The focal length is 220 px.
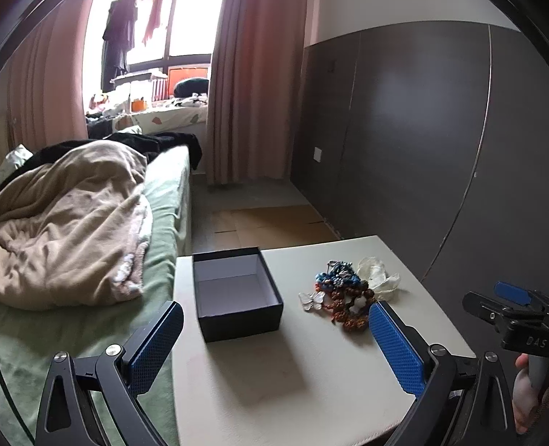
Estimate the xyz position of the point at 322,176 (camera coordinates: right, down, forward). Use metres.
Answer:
(0.305, -0.300, 1.390)

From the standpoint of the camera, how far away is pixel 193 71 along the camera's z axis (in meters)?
1.822

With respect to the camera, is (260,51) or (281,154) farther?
(281,154)

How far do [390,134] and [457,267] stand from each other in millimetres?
587

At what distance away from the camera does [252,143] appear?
1577 mm

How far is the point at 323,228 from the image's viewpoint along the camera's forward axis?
1327mm

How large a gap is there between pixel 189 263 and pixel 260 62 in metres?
1.491

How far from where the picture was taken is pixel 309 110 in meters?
1.446

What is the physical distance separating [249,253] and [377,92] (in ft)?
3.120

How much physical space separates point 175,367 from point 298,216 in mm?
1270

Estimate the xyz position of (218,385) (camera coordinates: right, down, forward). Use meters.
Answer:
(-0.065, 0.184, 0.200)

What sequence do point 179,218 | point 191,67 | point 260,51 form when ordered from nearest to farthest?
point 179,218 < point 260,51 < point 191,67

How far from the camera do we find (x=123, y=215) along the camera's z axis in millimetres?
418

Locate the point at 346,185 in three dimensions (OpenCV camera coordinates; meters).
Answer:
(0.387, -0.204, 1.157)

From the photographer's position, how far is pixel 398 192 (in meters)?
0.799

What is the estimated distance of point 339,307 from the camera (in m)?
0.291

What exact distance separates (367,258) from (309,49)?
5.351 ft

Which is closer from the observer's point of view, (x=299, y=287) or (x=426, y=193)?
(x=299, y=287)

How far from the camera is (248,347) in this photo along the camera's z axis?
25.1 cm

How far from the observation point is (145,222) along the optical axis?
459 mm

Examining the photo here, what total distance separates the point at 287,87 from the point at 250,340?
160.0 centimetres

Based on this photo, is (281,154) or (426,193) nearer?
(426,193)

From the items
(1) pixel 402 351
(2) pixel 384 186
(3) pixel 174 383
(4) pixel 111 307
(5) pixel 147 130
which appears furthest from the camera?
(5) pixel 147 130
